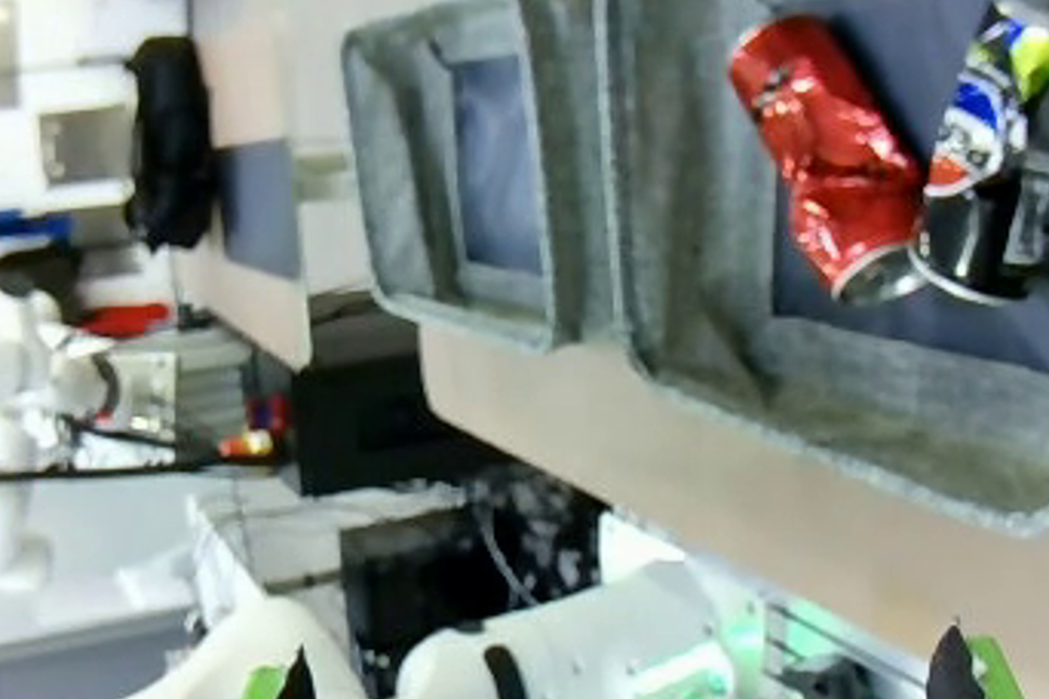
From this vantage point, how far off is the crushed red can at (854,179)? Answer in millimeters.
454 mm
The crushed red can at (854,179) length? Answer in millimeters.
129 mm
